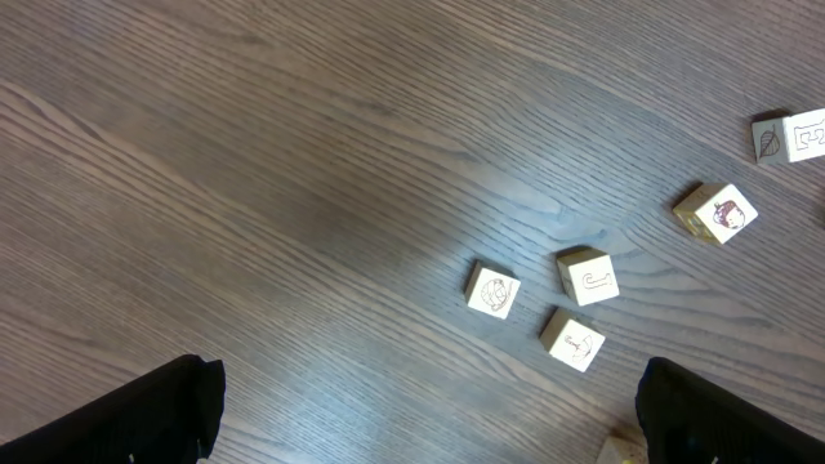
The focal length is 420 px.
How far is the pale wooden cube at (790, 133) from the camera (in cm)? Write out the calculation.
Actual size ≈ 3.0 cm
Edges: (787, 117), (796, 161)
Size in pixels = √((796 - 787)² + (161 - 117)²) = 45 px
Depth = focal length · actual size / size in pixels = 420 · 3.0 / 45 = 28.0 cm
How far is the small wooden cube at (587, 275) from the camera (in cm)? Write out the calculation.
Actual size ≈ 3.6 cm
Edges: (581, 252), (595, 302)
Size in pixels = √((595 - 581)² + (302 - 252)²) = 52 px
Depth = focal length · actual size / size in pixels = 420 · 3.6 / 52 = 29.1 cm
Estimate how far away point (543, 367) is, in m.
0.331
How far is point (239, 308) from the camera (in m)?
0.338
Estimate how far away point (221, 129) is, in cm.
32.1
